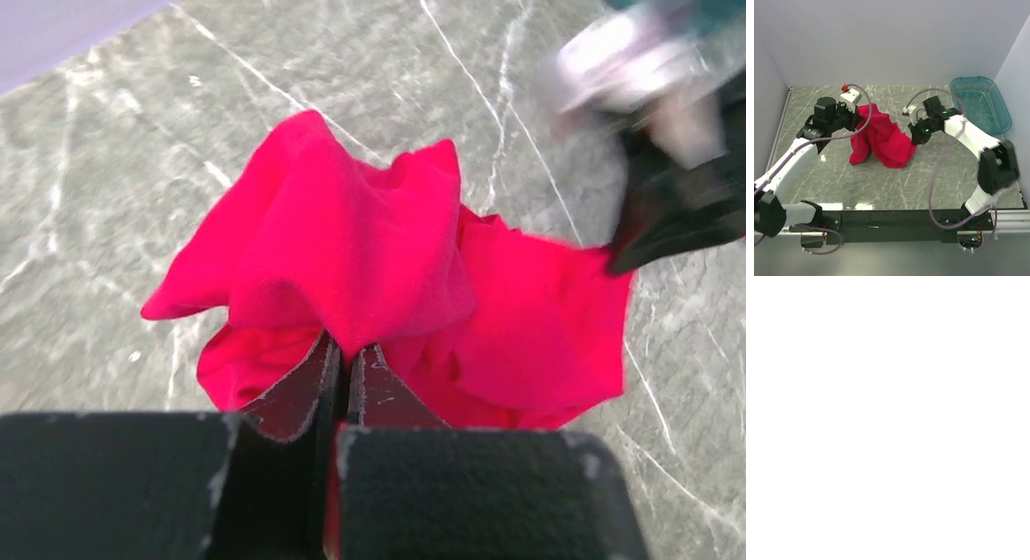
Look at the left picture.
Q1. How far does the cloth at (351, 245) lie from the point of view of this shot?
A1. ~13.7 cm

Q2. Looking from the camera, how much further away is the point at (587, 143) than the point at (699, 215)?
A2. ~17.2 cm

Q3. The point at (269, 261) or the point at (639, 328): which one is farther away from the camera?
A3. the point at (639, 328)

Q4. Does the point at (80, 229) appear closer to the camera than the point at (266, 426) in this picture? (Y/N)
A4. N

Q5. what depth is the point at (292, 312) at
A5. ~15.0 cm

